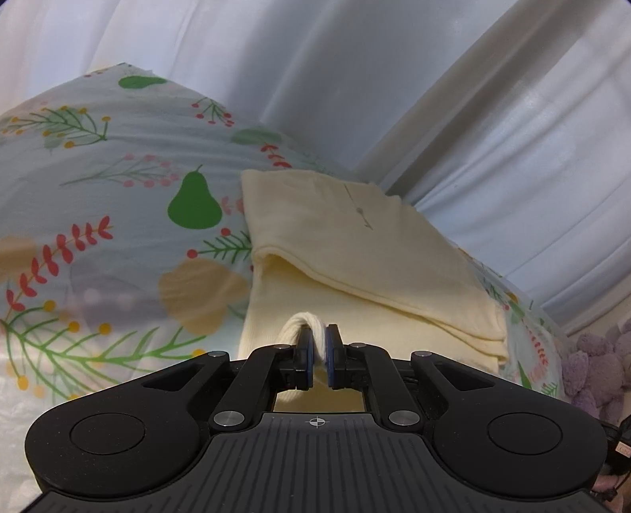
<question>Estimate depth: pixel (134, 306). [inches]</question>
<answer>The camera is 7.7 in from pixel (134, 306).</answer>
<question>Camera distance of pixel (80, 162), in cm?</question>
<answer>The camera is 23.6 cm from pixel (80, 162).</answer>
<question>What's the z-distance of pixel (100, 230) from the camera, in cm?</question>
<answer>It's 21.3 cm away.</answer>
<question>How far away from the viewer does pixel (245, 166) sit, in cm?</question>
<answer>It's 36.0 cm away.</answer>
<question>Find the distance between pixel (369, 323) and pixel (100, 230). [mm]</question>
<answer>Straight line: 279 mm.</answer>
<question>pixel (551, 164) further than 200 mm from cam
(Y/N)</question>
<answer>Y</answer>
